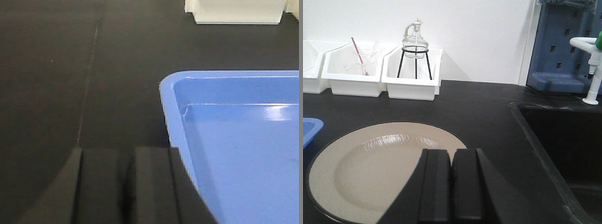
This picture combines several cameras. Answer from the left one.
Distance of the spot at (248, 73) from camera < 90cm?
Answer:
yes
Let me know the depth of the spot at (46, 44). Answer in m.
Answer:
0.544
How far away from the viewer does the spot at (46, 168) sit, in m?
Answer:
0.351
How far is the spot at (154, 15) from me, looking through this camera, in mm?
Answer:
647
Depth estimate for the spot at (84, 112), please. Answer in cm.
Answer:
42.1
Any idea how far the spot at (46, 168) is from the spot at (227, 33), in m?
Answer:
0.356
